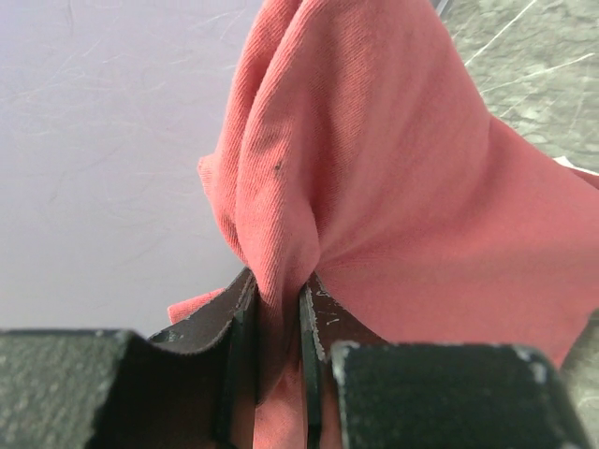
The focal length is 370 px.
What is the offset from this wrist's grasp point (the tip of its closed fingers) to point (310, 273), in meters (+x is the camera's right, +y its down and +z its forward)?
(0.010, -0.002, -0.026)

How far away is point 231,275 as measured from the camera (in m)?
0.461

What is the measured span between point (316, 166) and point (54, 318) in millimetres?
368

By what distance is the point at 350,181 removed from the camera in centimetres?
12.3

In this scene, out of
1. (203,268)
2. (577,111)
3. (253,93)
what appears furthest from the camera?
(203,268)

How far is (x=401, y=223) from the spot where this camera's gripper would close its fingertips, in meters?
0.053

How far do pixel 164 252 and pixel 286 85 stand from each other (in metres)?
0.334

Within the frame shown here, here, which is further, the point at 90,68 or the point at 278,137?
the point at 90,68

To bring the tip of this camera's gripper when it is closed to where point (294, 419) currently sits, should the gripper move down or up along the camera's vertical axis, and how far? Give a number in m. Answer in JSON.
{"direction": "down", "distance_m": 0.053}

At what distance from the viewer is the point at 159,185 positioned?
360 mm

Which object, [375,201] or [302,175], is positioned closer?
[302,175]

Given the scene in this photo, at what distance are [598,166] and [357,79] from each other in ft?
0.846

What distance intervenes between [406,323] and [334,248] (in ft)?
0.184

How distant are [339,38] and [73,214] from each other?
315 millimetres

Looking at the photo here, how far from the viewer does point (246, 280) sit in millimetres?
119

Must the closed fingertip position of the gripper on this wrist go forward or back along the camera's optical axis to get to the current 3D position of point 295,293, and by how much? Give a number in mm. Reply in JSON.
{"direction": "back", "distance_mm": 30}

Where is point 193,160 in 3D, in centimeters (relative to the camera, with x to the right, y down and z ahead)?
(-10.5, -6.7, 36.7)

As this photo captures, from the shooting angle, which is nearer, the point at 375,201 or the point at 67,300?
the point at 375,201

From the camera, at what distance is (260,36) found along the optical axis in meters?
0.100

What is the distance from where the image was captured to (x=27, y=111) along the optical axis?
278 millimetres

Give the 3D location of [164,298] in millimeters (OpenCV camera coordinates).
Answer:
(-155, 84, 424)

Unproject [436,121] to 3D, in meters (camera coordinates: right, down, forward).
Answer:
(0.055, -0.042, 0.145)

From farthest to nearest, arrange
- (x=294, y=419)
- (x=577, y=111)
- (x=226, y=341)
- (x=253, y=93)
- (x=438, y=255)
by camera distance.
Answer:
(x=577, y=111) > (x=438, y=255) > (x=294, y=419) > (x=253, y=93) > (x=226, y=341)

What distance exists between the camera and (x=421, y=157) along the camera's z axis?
0.484 feet

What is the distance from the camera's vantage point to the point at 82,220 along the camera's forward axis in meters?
0.336

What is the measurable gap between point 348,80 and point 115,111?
270 millimetres

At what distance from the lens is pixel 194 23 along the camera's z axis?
312 mm
